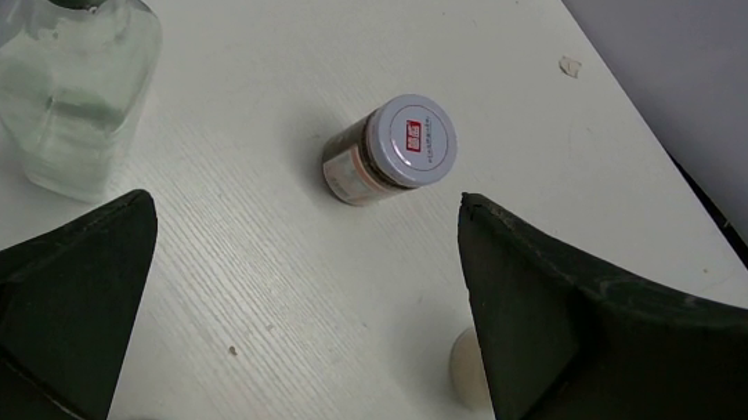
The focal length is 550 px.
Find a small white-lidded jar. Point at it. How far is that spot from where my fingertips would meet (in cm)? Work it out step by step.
Where the fingertips would meet: at (304, 204), depth ≈ 14.9 cm
Small white-lidded jar: at (400, 148), depth ≈ 34.6 cm
Forward = object depth − fingertip depth = 34.6 − 14.9 = 19.7 cm
Right of the fingertips ≈ 5.4 cm
Down from the fingertips ≈ -1.3 cm
Straight-line distance = √(forward² + right² + down²) = √(19.7² + 5.4² + (-1.3)²) = 20.5 cm
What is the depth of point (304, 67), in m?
0.444
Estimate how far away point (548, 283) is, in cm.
8.7
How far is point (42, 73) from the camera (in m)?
0.182
